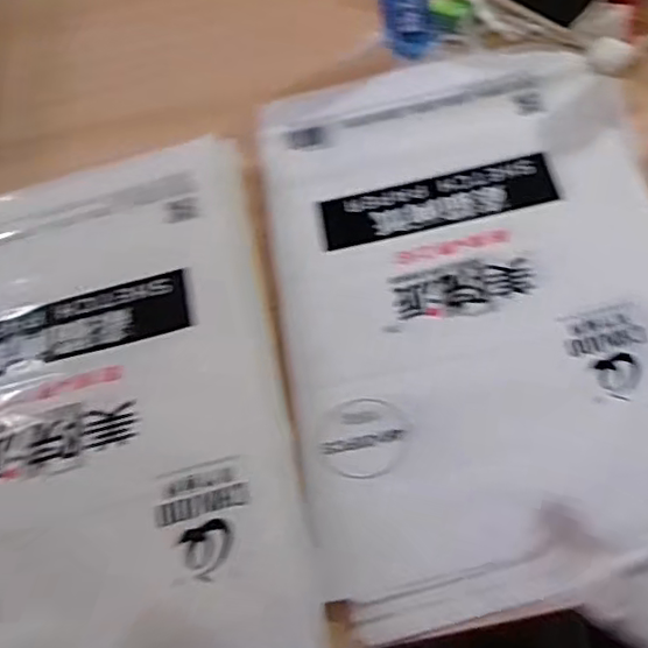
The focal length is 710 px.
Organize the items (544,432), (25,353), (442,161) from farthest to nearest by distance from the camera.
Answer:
1. (442,161)
2. (25,353)
3. (544,432)

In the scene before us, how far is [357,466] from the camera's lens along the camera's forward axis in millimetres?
670

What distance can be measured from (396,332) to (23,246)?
1.397 ft

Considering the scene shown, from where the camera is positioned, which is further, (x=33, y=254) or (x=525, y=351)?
(x=33, y=254)

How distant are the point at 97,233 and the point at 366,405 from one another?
35.7cm

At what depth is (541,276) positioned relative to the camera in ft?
2.392

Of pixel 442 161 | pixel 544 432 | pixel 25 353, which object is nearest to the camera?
pixel 544 432

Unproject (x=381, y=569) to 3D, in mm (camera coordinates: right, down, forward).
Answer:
(53, 211, 633)

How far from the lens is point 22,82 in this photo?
3.431 ft

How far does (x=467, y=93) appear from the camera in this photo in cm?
85.7

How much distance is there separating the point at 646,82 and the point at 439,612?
0.667m

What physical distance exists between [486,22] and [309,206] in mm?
359

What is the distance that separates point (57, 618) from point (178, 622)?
0.100 metres

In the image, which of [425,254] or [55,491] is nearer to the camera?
[55,491]

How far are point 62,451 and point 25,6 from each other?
71.3cm

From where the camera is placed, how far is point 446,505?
0.650 meters

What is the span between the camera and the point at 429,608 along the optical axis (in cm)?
61.2

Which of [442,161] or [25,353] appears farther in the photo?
[442,161]

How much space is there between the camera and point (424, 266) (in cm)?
76.3

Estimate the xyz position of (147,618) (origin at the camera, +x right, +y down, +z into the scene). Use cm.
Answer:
(-13.9, 23.7, 62.4)

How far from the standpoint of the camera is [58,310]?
759mm

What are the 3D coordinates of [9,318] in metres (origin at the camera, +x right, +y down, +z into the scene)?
(-0.314, -0.009, 0.769)

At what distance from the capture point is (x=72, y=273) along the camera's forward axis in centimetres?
78.6
